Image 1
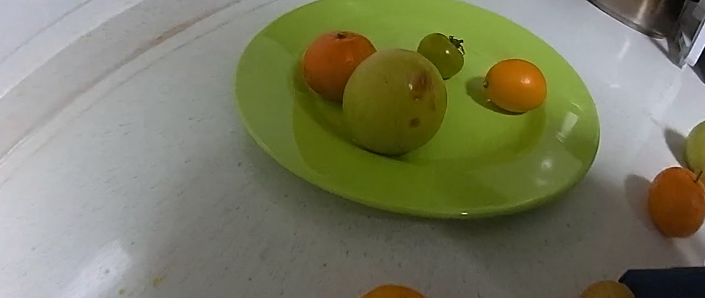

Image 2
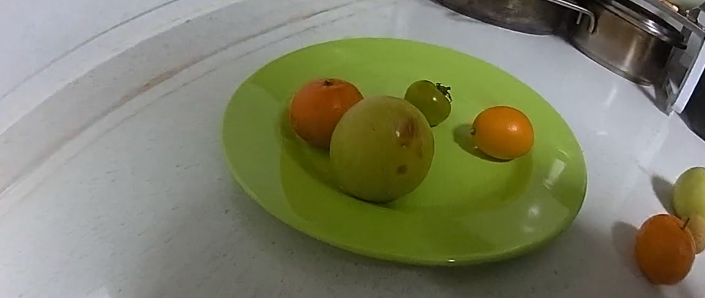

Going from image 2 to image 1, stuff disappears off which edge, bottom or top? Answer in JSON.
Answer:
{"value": "top"}
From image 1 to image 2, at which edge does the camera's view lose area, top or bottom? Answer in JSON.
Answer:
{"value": "bottom"}
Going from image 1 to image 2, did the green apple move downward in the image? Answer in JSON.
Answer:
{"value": "yes"}
